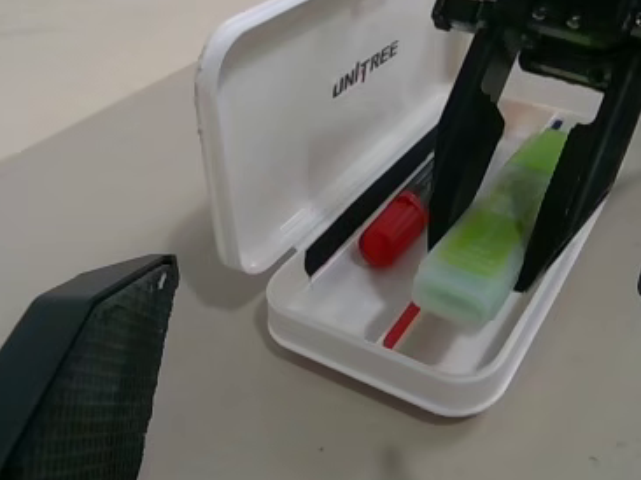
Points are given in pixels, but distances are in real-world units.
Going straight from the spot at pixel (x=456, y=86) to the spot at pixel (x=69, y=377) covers 19 centimeters.
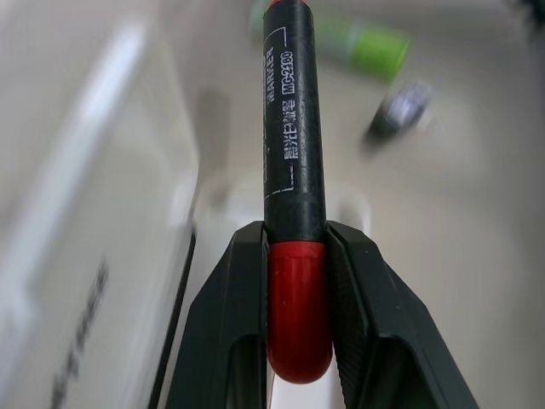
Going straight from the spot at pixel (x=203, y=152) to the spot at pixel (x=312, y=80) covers 12 centimeters.
